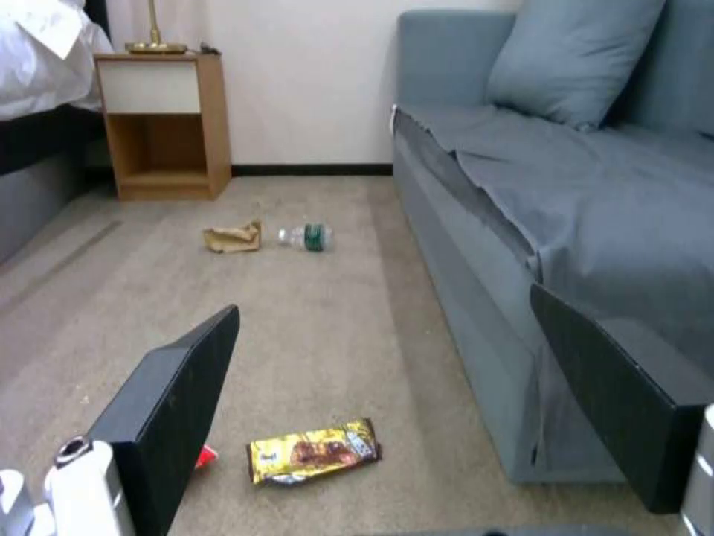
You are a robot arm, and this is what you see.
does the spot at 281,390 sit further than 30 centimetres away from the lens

yes

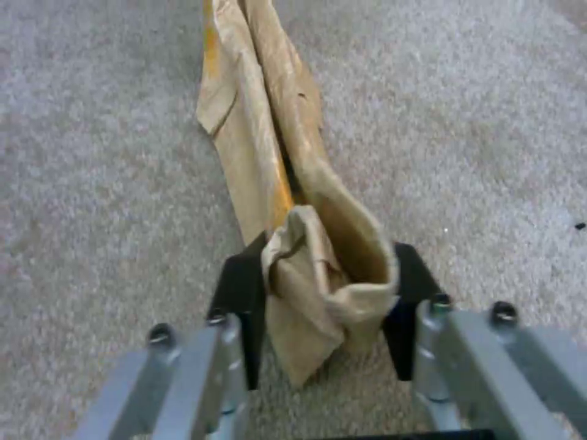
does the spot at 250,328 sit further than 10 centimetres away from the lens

no

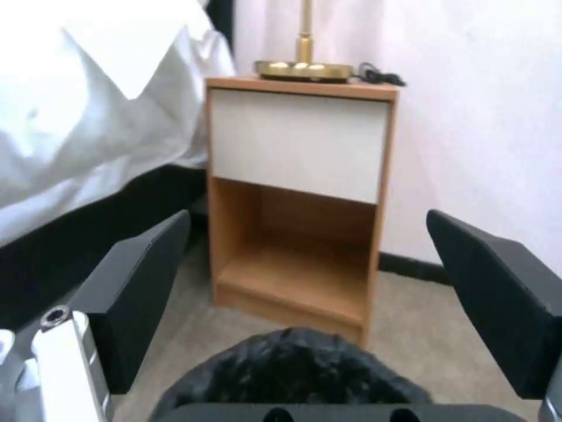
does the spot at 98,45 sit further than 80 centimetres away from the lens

no

